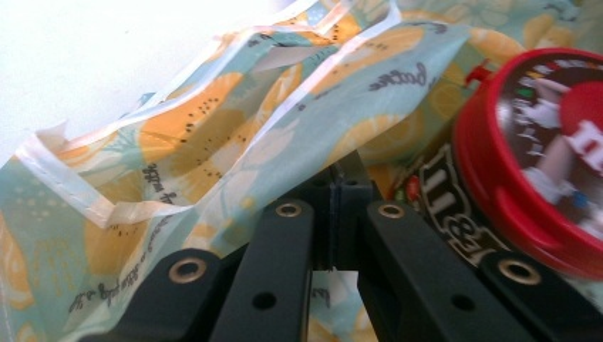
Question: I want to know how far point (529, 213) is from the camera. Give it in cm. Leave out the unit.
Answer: 7.0

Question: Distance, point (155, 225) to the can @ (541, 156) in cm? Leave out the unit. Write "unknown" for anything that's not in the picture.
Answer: 10.1

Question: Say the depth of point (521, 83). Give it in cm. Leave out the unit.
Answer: 8.1

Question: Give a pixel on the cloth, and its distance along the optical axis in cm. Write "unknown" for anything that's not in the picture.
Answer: (214, 134), 11.9 centimeters

